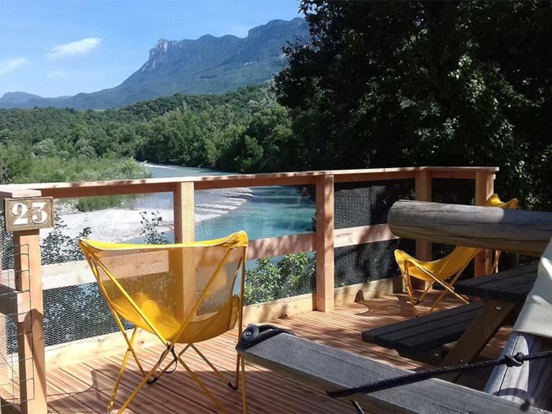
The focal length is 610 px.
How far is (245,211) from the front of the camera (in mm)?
4469

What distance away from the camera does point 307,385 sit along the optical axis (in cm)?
107

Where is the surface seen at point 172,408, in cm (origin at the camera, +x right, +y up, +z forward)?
(-48, -94, 287)

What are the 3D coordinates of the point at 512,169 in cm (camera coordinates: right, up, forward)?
(348, 56, 901)

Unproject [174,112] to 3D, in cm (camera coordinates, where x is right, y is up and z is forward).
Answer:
(-744, 694, 4506)

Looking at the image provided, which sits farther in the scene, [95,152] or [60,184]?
[95,152]

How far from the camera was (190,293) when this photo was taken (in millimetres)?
2674

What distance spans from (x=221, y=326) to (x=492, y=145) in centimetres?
734

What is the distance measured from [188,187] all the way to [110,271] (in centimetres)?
121

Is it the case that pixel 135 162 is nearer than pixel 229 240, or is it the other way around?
pixel 229 240

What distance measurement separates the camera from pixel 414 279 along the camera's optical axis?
531 cm

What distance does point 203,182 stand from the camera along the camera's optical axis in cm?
387

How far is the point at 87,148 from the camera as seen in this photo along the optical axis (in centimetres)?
3453

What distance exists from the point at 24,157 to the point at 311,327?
86.8ft

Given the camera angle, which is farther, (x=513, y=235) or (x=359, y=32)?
(x=359, y=32)

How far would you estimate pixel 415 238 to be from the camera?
108 inches

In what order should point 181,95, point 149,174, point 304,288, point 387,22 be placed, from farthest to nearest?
point 181,95 → point 149,174 → point 387,22 → point 304,288

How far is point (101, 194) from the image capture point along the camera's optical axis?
3461mm

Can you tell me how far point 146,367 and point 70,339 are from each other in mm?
453

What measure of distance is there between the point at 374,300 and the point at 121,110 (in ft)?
142

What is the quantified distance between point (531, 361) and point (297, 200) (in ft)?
12.7

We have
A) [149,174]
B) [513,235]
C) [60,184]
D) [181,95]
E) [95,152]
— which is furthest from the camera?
[181,95]

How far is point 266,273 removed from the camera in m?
4.36
